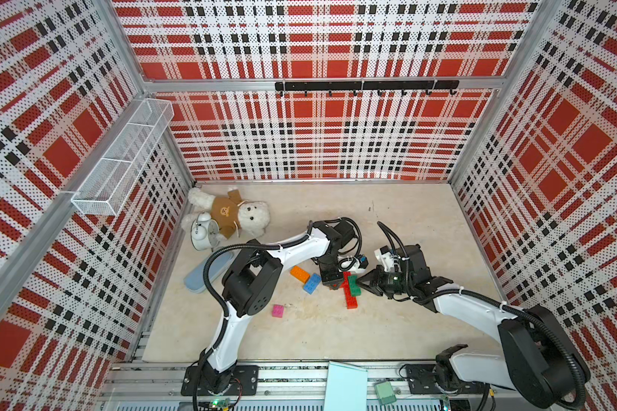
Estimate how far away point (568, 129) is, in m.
0.718
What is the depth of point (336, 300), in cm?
89.1
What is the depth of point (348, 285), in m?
0.892
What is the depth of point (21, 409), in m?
0.538
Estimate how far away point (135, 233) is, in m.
0.893
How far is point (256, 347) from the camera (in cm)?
81.2
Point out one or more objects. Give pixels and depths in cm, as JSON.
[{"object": "white teddy bear brown shirt", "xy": [234, 215], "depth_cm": 102.1}, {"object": "pink small lego brick", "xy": [278, 311], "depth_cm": 85.8}, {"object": "white alarm clock", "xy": [205, 234], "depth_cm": 93.1}, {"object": "small green box", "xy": [385, 393], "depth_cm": 71.3}]
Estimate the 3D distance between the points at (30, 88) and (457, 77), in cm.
111.8
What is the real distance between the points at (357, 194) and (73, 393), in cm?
105.8
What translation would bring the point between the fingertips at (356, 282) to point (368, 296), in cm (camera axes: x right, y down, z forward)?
4.8, 5.9, 4.6
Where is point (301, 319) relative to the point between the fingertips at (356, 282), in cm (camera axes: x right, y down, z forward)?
-16.9, 11.6, 0.3
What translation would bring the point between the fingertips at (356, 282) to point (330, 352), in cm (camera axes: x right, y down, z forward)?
-8.4, 18.8, -5.3
